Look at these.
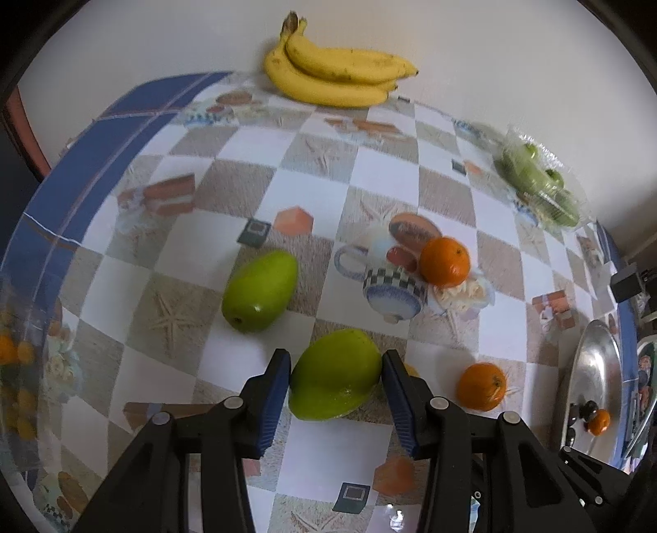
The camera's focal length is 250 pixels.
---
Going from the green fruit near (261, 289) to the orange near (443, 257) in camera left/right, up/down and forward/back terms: 116 millimeters right, 22 millimeters up and 28 millimeters forward.
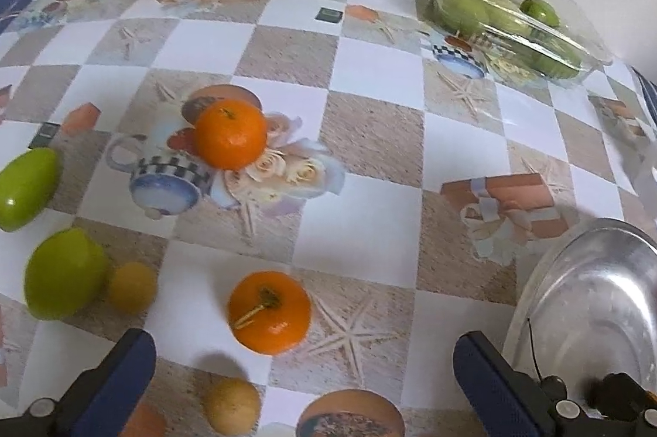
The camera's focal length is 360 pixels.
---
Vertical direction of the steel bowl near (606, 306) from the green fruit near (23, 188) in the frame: down
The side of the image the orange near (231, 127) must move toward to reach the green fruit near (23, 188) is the left.
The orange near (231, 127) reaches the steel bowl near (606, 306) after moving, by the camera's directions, 243 millimeters right, 105 millimeters down and 2 millimeters forward.
